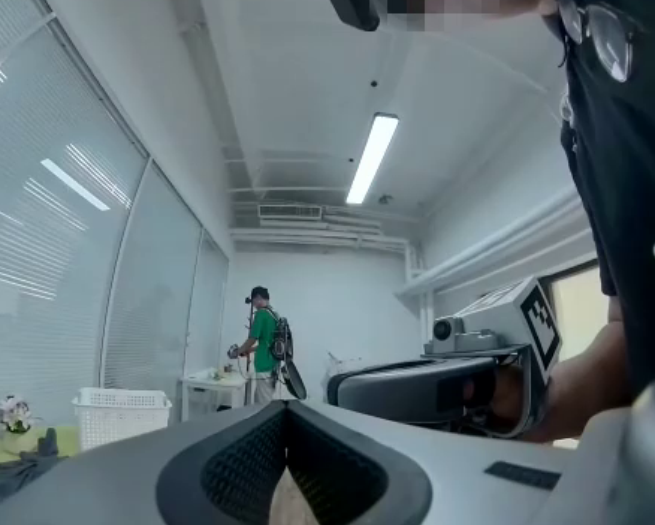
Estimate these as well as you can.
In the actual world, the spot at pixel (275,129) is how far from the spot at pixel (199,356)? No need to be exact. About 2.7m
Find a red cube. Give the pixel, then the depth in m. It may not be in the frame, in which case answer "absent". absent
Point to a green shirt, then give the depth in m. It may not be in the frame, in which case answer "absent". (260,338), 2.2m
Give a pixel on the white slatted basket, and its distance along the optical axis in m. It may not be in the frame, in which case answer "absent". (121,416), 0.5m
